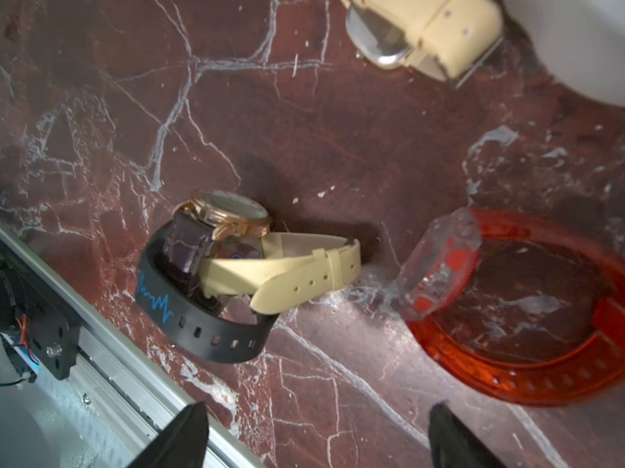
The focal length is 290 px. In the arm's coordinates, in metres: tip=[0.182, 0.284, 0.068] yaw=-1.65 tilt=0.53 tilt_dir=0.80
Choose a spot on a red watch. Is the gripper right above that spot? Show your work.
Red watch: pixel (533, 312)
Where the gripper would land: (362, 343)
Offset right in the image ≈ 0.070 m
Offset up in the image ≈ 0.026 m
Image right, in the arm's axes = (cos(yaw), sin(yaw)) = (cos(-1.65), sin(-1.65)) = (-0.079, -0.997)
Image up, in the arm's axes = (-sin(yaw), cos(yaw)) = (0.997, -0.079)
Move = offset right * image right + offset up * image up = 0.070 * (-0.079, -0.997) + 0.026 * (0.997, -0.079) = (0.020, -0.072) m
Target = tip + move = (0.182, 0.284) + (0.020, -0.072) = (0.202, 0.212) m
Distance to move = sqrt(0.020^2 + (-0.072)^2) = 0.075 m
Lined up (within 0.02 m)? 0.075 >= 0.02, so no
